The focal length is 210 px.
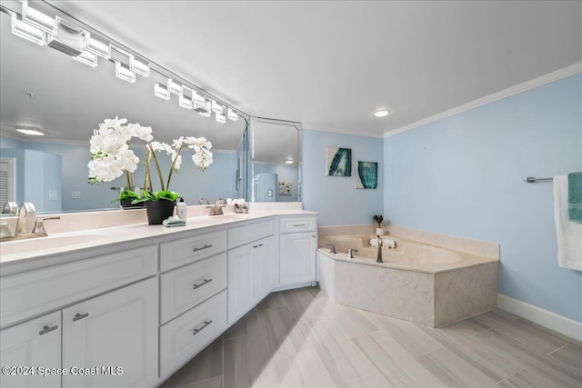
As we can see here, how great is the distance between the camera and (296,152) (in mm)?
2914

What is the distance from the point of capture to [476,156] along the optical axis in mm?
2191

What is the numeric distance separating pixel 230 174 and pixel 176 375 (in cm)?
164

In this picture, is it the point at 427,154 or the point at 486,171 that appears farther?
the point at 427,154

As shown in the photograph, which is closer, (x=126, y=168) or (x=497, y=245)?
(x=126, y=168)

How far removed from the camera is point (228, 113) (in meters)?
2.27

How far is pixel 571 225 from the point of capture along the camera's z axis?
1.57 meters

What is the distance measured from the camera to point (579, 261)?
4.99 feet

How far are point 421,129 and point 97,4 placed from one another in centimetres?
323

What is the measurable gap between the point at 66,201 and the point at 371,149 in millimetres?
3424

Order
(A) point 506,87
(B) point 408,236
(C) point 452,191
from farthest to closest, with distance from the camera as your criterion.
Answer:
(B) point 408,236, (C) point 452,191, (A) point 506,87

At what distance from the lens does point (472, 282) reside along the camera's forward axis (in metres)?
1.89

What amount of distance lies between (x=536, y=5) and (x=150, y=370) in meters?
2.77

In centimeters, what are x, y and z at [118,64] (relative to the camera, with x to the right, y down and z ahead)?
(-118, -89, 142)

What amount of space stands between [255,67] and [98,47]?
985mm

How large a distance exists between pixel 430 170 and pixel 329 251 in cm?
168

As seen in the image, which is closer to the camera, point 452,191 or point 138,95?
point 138,95

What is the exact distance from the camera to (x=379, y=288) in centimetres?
194

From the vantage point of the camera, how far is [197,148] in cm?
179

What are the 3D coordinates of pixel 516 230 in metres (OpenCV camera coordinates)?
(2.08, 0.34, 1.91)

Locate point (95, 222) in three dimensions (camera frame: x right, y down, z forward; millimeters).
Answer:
(-1253, 181, 1325)

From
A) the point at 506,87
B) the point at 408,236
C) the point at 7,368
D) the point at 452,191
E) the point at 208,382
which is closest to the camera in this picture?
the point at 7,368

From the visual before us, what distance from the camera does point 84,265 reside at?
0.84 meters
